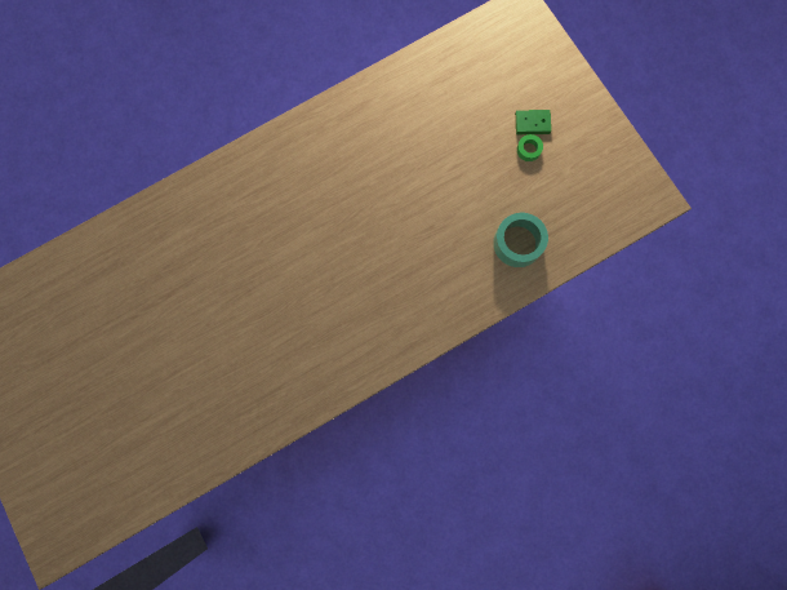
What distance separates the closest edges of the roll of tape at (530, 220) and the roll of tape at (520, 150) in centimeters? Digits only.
13.6
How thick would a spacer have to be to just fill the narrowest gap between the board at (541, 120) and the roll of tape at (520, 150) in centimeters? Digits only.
1.0
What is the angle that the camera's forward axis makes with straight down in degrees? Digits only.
11
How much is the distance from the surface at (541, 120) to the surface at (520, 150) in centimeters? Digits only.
8.7
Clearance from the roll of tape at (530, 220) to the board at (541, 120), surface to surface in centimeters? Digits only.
19.8
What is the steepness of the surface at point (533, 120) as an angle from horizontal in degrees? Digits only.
0
